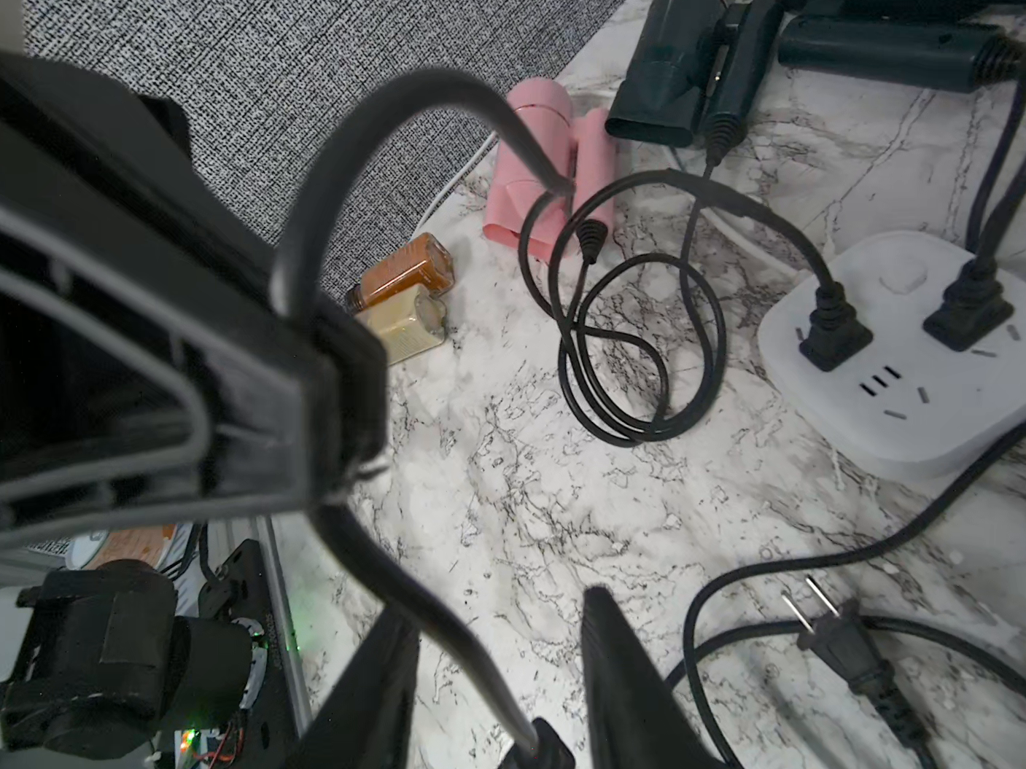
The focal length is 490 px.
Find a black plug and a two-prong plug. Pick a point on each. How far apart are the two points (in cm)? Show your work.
Black plug: pixel (973, 310), depth ~ 20.4 cm
Two-prong plug: pixel (836, 638), depth ~ 19.9 cm
Gap across the image ~ 13.9 cm
Depth gap = 20.4 - 19.9 = 0.5 cm
Total distance = sqrt(gap across the image**2 + depth gap**2) = sqrt(13.9**2 + 0.5**2) = 13.9 cm
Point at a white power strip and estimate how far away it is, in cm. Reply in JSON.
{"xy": [914, 404], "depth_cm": 21.6}
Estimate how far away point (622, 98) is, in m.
0.40
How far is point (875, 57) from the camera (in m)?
0.32
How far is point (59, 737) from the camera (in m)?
0.26
